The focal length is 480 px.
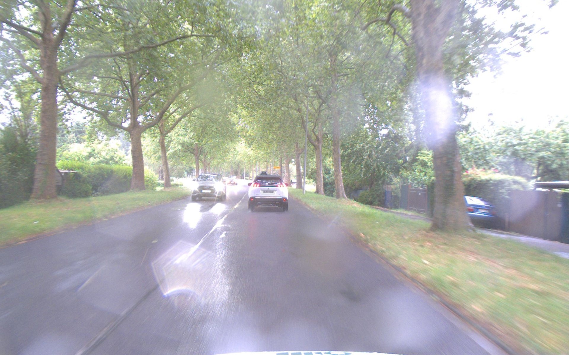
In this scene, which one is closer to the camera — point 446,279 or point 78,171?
point 446,279

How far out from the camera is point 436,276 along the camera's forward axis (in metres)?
6.81

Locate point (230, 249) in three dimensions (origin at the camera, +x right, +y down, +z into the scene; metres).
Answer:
(-1.19, 1.44, 9.69)

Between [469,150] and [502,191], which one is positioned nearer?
[502,191]

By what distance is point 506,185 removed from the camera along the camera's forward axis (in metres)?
22.4

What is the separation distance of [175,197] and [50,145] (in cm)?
976

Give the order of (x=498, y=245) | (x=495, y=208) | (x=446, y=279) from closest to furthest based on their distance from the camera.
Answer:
(x=446, y=279) → (x=498, y=245) → (x=495, y=208)

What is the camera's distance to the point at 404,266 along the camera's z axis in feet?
25.9

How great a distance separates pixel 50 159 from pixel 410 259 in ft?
54.0

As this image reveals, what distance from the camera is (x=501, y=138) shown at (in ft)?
89.2

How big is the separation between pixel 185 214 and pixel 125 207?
2643mm

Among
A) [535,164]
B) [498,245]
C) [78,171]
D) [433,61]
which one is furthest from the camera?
[78,171]

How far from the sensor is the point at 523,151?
27.0 meters

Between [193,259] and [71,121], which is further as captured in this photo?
[71,121]

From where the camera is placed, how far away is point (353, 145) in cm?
4235

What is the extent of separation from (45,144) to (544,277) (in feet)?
60.4

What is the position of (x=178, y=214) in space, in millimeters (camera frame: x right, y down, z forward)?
(-4018, 1394, 17412)

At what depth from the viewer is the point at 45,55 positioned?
63.5ft

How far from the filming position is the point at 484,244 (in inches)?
406

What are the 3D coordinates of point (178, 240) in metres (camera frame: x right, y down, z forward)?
(-2.56, 1.45, 11.10)

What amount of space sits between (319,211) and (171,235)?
9.28 meters

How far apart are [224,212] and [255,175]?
2151 millimetres

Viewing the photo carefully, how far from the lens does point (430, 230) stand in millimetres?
12401
